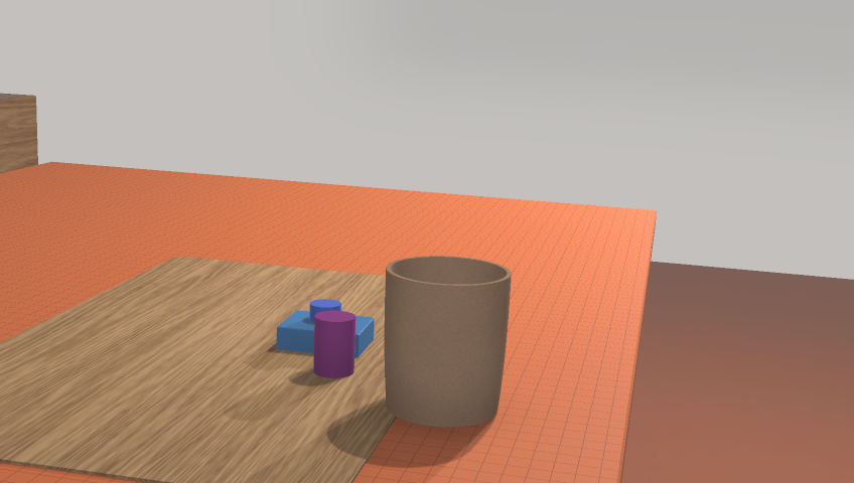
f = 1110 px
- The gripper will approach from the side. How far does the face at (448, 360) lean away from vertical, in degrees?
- 2 deg.
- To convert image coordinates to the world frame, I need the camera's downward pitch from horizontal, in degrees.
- 12 deg.
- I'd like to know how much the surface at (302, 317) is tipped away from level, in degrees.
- 0 deg.
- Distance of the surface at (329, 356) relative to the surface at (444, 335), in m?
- 0.139 meters.
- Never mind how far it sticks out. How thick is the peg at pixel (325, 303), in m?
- 0.027 meters.
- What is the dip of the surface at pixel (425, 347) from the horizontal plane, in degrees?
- 88 deg.
